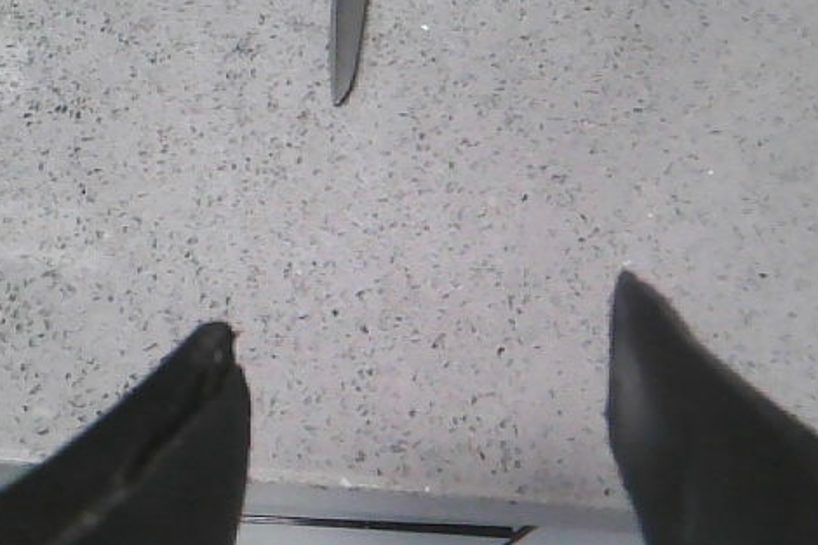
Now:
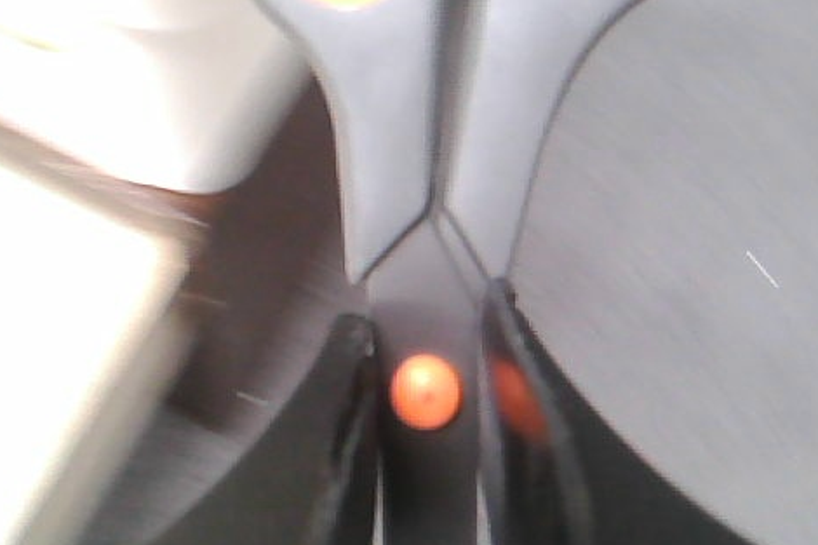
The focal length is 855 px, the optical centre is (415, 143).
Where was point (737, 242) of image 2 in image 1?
out of view
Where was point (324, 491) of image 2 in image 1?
on the gripper
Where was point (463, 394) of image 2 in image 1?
moved
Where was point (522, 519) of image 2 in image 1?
on the gripper
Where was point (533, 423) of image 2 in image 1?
on the gripper
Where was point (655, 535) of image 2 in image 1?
on the gripper
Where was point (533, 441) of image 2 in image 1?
on the gripper
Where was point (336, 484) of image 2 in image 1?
on the gripper
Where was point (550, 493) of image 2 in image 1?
on the gripper
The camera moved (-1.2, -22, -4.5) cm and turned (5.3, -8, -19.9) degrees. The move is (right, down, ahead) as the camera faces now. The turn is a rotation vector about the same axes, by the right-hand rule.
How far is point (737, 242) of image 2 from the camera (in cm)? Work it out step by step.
Same point in image 1: out of view, so can't triangulate
Depth: about 49.7 cm
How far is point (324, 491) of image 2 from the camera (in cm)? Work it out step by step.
Same point in image 1: it moves with the camera, so can't triangulate
Depth: about 7.3 cm
